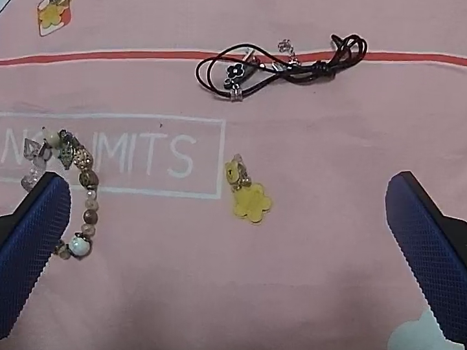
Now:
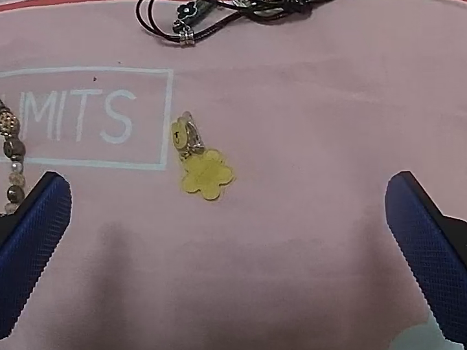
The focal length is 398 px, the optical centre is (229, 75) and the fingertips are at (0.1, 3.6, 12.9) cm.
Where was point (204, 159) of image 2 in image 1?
[250, 191]
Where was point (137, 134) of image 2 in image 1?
[197, 170]
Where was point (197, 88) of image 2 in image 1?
[244, 135]
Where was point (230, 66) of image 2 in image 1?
[270, 118]
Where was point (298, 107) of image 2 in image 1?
[322, 152]
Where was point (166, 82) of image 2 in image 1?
[220, 130]
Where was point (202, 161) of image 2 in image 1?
[249, 192]
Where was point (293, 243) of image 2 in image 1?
[316, 256]
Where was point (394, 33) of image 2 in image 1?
[399, 94]
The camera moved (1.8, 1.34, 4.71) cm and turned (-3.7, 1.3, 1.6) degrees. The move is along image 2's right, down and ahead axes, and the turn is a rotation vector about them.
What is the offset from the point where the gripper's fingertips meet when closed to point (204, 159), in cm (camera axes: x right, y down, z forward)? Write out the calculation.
In image 1: (250, 191)
Lens distortion: small
Without the rotation = (250, 191) rotated by (3.7, -1.3, -1.6) degrees = (244, 163)
Shift in x = 244 - 204 = 40 px
Pixels from centre = 244 - 229 = 15 px
Depth = (focal length * move right - pixels from centre * move ahead) / shift = (398 * 1.8 - 15 * 4.71) / 40 = (716.4 - 70.65) / 40 = 645.75 / 40 = 16.1 cm
Right of the camera = (x - centre x) * depth / focal length = (204 - 229) * 16.1 / 398 = -1.0 cm
Down from the camera = (y - centre y) * depth / focal length = (159 - 75) * 16.1 / 398 = 3.4 cm
Offset = (right, down, depth) - fingertips = (-1.0, 3.4, 16.1) - (0.1, 3.6, 12.9) = (-1.1, -0.2, 3.2) cm
Would the fingertips close on that exact spot? no
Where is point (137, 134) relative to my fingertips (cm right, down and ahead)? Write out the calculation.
In image 1: (197, 170)
Lens distortion: small
Without the rotation = (197, 170) rotated by (3.7, -1.3, -1.6) degrees = (191, 144)
Shift in x = 191 - 137 = 54 px
Pixels from centre = 191 - 229 = -38 px
Depth = (focal length * move right - pixels from centre * move ahead) / shift = (398 * 1.8 - (-38) * 4.71) / 54 = (716.4 - (-178.98)) / 54 = 895.38 / 54 = 16.6 cm
Right of the camera = (x - centre x) * depth / focal length = (137 - 229) * 16.6 / 398 = -3.8 cm
Down from the camera = (y - centre y) * depth / focal length = (134 - 75) * 16.6 / 398 = 2.5 cm
Offset = (right, down, depth) - fingertips = (-3.8, 2.5, 16.6) - (0.1, 3.6, 12.9) = (-3.9, -1.1, 3.7) cm
Would the fingertips close on that exact spot? no
